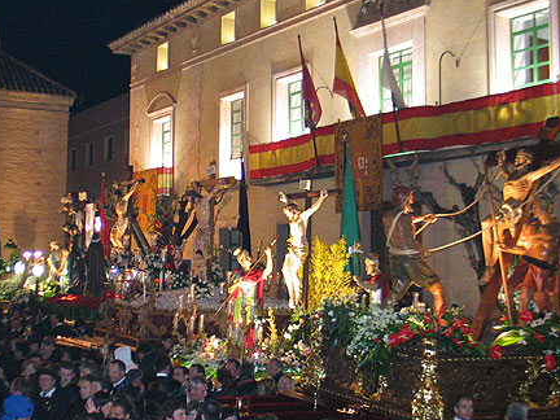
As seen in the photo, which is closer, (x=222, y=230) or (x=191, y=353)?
(x=191, y=353)

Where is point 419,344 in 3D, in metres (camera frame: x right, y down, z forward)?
(1.71, 1.65, 9.76)

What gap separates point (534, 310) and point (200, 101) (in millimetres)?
22423

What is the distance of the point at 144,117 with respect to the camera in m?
36.7

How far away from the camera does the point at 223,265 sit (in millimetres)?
29494

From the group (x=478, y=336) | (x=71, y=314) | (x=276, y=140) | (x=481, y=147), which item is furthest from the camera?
(x=276, y=140)

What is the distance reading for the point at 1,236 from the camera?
4071 cm

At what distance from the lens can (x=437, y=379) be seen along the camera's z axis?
30.7 ft

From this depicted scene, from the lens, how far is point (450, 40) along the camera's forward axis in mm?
21315

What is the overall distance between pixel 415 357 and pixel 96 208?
20.4 metres

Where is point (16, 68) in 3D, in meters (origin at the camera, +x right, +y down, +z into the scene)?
(-14.53, -7.82, 43.28)

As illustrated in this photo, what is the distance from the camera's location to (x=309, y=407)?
1052 cm

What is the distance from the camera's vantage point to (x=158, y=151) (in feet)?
118

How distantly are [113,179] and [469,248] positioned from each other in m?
28.2

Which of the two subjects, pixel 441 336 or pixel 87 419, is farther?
pixel 441 336

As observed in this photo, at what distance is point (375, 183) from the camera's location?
21.0m

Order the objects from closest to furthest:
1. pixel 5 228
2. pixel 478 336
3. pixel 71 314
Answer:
1. pixel 478 336
2. pixel 71 314
3. pixel 5 228

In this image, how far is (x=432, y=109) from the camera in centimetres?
1980

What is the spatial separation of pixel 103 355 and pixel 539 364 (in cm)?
767

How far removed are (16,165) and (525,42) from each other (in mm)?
29715

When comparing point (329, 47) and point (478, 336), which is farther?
point (329, 47)

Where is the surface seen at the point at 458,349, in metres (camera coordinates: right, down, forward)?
(2.19, 1.71, 9.75)

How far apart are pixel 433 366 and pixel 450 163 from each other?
11.9m
